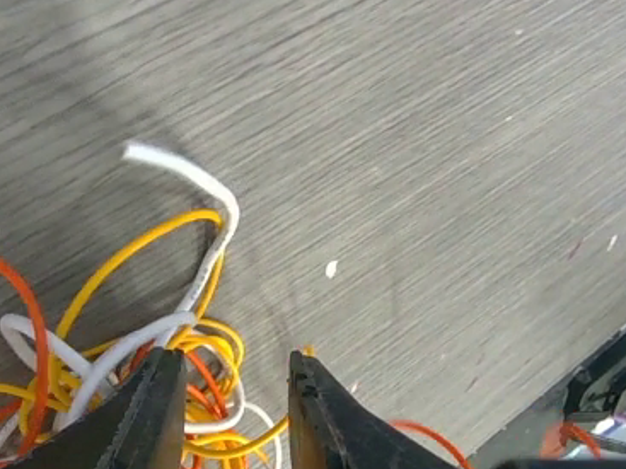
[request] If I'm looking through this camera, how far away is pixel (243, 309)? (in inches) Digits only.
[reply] 6.8
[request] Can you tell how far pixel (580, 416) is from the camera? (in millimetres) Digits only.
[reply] 416
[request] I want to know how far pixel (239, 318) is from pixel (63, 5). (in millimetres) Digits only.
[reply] 92
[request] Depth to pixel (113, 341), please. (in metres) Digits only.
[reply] 0.148
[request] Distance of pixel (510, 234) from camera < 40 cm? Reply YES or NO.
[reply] YES
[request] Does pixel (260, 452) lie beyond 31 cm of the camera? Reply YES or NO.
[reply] NO
